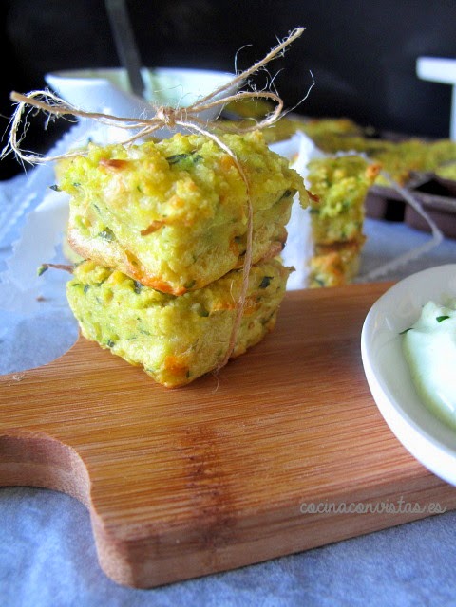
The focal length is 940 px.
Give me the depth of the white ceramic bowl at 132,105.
The camera is 498 mm from the white ceramic bowl at 132,105.

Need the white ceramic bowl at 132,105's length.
Maybe 105 mm.

